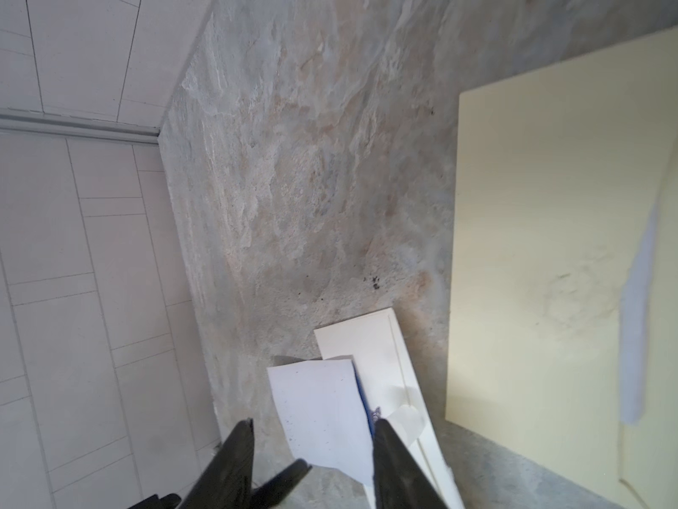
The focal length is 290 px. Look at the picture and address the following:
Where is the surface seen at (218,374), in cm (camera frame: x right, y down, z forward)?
(-25.7, 23.9, 56.5)

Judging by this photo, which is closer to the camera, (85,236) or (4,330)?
(4,330)

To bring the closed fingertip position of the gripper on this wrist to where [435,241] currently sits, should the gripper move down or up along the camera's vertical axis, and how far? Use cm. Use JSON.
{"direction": "up", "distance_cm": 6.5}

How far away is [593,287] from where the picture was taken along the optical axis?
0.543 ft

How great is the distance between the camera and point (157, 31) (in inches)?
17.47

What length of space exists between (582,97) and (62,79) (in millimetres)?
706

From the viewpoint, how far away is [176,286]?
654mm

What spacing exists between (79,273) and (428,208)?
68.5 centimetres

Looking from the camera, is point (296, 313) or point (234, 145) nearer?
point (296, 313)

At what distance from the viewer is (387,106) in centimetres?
23.7

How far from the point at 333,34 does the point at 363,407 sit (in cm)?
32.7

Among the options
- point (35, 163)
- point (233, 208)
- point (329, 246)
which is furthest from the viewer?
point (35, 163)

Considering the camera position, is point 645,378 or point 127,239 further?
point 127,239

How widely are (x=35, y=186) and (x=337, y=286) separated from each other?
65.6 cm

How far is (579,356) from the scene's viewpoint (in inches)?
6.78

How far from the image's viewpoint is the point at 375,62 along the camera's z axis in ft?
0.791

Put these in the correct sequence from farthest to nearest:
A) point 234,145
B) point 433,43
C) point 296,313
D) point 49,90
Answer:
1. point 49,90
2. point 234,145
3. point 296,313
4. point 433,43

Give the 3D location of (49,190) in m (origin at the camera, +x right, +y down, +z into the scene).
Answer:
(-0.587, -0.124, 0.524)

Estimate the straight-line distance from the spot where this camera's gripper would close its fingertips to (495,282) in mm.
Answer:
159

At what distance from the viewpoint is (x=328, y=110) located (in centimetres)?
27.9

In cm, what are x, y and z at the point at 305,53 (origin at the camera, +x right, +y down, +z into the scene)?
(-3.5, -18.3, 29.0)

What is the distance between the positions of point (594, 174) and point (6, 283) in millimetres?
806

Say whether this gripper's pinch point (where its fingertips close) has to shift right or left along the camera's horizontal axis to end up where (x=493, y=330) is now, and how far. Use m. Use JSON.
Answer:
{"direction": "right", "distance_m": 0.113}

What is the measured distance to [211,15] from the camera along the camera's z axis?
40.1cm

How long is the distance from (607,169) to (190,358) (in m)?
0.751

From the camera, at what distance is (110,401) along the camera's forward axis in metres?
0.533

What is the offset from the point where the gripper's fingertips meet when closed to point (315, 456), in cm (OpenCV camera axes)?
(-2.0, 18.7, 26.1)
